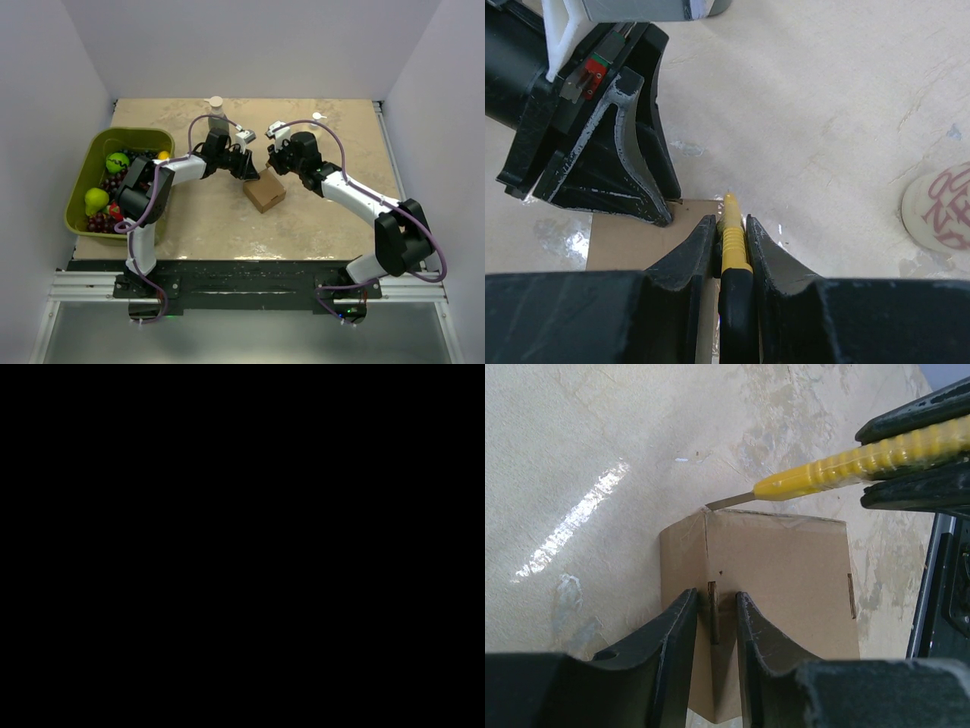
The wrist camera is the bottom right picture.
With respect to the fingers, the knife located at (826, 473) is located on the right.
